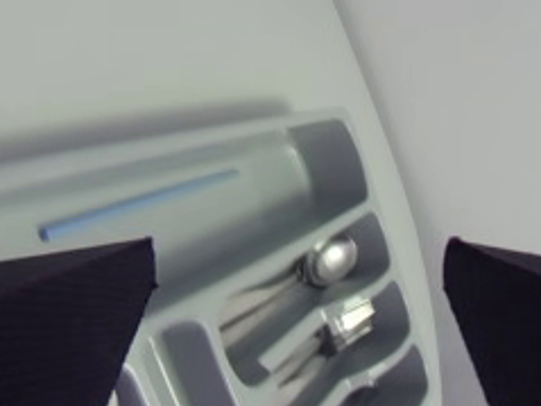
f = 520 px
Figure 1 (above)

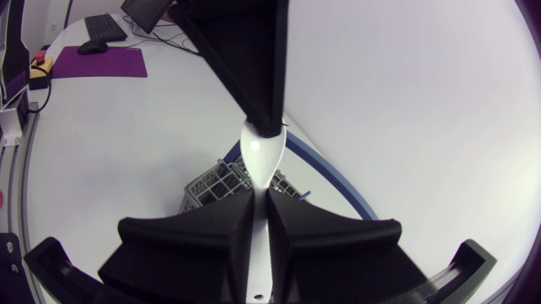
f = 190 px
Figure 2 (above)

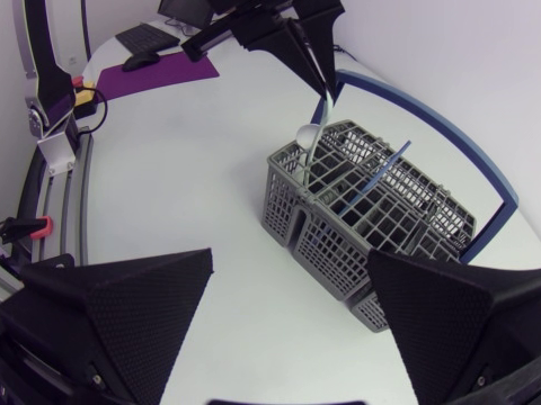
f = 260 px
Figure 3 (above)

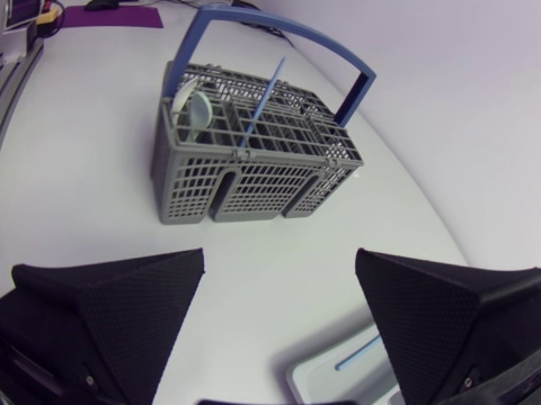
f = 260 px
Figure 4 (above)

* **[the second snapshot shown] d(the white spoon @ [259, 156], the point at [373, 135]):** 0.65 metres
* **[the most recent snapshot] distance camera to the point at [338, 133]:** 0.30 metres
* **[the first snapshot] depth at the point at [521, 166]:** 0.64 metres
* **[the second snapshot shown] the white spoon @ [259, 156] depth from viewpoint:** 0.11 metres
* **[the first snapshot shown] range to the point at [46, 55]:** 0.26 metres
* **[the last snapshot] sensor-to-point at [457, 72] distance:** 0.48 metres
